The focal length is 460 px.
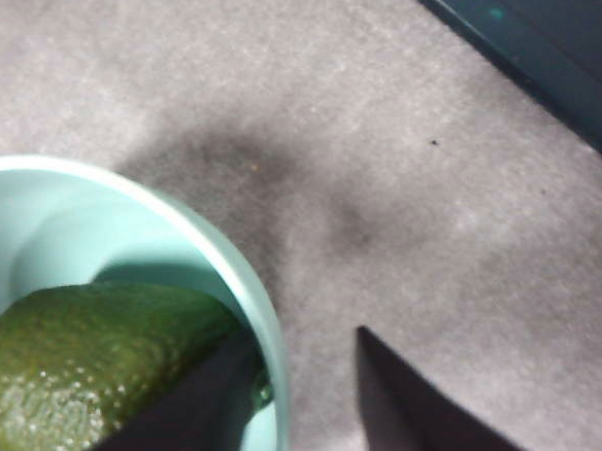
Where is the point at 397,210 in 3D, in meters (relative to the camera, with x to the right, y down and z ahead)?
(0.030, -0.005, 0.145)

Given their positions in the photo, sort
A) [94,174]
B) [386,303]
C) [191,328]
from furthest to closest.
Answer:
[386,303] > [191,328] > [94,174]

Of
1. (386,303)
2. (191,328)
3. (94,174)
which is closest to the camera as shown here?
(94,174)

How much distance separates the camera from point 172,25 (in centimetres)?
15.2

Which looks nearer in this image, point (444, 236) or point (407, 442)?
point (407, 442)

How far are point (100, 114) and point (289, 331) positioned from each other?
9.8cm

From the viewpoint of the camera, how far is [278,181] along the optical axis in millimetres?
151

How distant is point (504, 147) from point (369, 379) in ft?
0.27

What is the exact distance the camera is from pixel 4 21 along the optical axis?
16.3cm

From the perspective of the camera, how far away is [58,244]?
146 millimetres

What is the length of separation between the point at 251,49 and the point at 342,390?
11.5 centimetres

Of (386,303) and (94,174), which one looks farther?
(386,303)

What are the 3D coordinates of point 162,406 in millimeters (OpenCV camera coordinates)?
(-25, 32, 83)

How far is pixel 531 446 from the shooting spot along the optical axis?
14.4 cm

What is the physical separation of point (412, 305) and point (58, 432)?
103mm

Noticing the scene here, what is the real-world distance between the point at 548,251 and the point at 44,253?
15.4 centimetres

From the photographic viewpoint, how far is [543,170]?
13.6cm

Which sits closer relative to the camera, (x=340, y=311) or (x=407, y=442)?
(x=407, y=442)

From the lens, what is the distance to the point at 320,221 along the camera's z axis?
5.89 inches

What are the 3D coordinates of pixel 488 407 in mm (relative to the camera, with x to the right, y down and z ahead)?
(59, 57, 146)

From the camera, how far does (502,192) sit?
139 mm

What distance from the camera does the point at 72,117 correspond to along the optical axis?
16.2 cm

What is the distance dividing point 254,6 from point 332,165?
0.06 meters
